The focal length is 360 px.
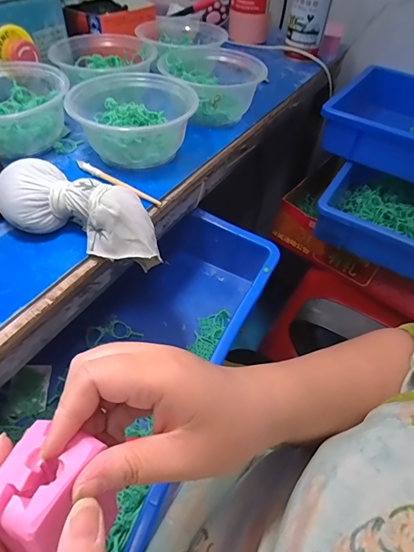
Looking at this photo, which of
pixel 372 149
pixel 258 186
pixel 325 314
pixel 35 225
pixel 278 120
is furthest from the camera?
pixel 258 186

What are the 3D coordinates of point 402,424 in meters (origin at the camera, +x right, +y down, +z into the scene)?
(0.106, 0.080, 0.194)

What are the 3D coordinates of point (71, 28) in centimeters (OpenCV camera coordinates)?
(-20.0, -36.3, 52.5)

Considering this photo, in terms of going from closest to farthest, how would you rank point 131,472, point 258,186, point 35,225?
point 131,472 → point 35,225 → point 258,186

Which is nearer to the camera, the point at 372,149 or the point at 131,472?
the point at 131,472

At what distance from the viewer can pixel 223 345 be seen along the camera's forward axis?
0.35 metres

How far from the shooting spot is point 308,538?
0.555ft

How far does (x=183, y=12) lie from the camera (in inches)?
25.99

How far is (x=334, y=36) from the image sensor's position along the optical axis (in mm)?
657

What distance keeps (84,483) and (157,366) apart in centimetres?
5.7

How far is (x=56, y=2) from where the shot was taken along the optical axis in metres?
0.46

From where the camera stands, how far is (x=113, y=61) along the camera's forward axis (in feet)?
1.61

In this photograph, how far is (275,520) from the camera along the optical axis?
0.698ft

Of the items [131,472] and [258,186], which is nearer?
[131,472]

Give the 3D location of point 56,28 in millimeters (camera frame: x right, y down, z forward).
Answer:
(-198, -325, 470)

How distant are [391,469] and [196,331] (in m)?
0.28

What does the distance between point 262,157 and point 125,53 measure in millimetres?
559

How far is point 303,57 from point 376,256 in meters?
0.37

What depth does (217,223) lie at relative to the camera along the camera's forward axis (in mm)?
441

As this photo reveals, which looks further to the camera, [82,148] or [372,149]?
[372,149]

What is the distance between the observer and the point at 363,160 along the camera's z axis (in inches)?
24.35

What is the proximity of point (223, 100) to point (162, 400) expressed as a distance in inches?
15.22

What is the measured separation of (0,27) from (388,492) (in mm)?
561
